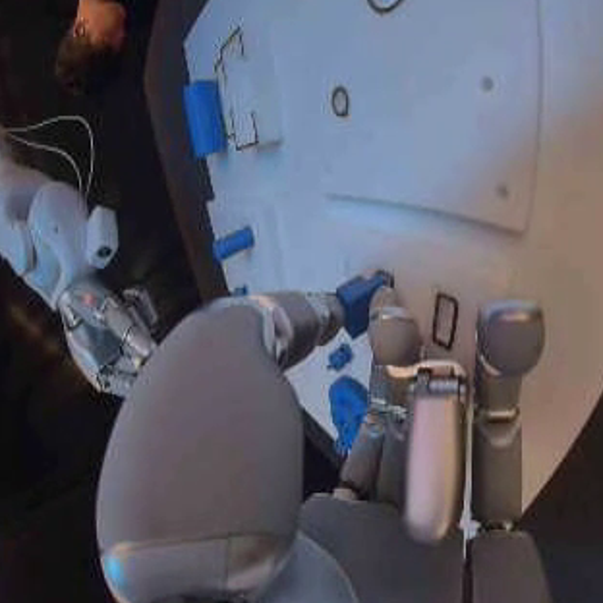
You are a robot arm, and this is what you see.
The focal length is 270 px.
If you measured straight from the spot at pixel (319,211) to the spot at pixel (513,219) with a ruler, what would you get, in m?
0.110 meters.
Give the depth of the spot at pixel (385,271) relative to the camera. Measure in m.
0.139 meters.
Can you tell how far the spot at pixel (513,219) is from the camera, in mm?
81 millimeters.
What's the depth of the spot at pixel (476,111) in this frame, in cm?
8.0 centimeters.
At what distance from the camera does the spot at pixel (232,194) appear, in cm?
24.5 centimeters.
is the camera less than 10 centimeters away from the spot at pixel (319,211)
No.
